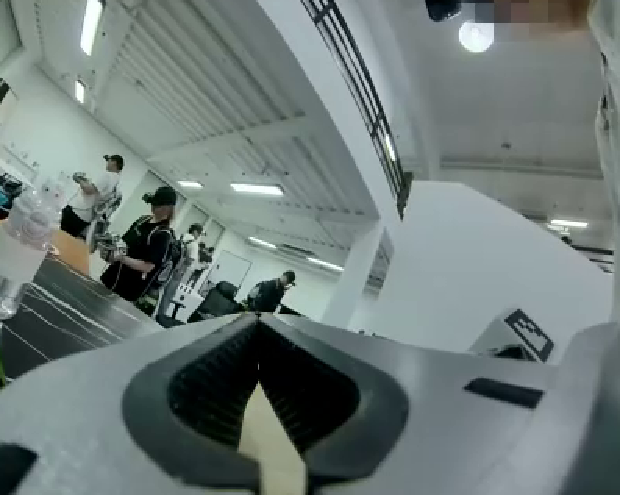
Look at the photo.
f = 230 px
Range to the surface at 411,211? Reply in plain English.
Relative to the camera, the surface at 411,211 sits at a depth of 3.77 metres.
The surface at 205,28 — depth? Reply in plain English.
Along the camera's viewing axis, the surface at 205,28 is 1.38 metres out.
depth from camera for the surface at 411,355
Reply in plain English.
The distance between the lens and the surface at 411,355 is 0.08 metres.
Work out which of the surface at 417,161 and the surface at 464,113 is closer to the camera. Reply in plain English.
Depth-wise, of the surface at 417,161 and the surface at 464,113, the nearer is the surface at 464,113.
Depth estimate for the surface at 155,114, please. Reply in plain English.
The camera sees the surface at 155,114 at a depth of 2.99 metres.
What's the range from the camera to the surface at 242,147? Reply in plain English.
Looking through the camera, the surface at 242,147 is about 3.06 metres away.
